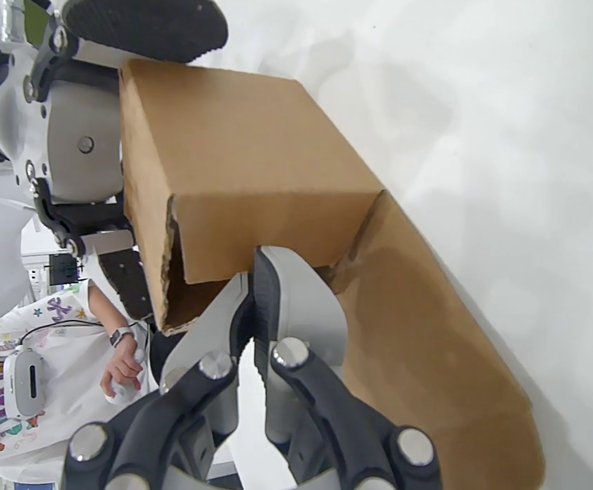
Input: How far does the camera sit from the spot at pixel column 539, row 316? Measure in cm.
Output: approx. 9.0 centimeters
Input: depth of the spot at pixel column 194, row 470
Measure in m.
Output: approx. 0.071 meters
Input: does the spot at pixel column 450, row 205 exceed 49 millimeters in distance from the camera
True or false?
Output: true
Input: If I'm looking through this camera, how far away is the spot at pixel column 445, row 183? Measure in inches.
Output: approx. 4.4 inches
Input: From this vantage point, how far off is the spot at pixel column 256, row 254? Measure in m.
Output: approx. 0.118 meters
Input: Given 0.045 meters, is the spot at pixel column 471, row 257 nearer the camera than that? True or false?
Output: false
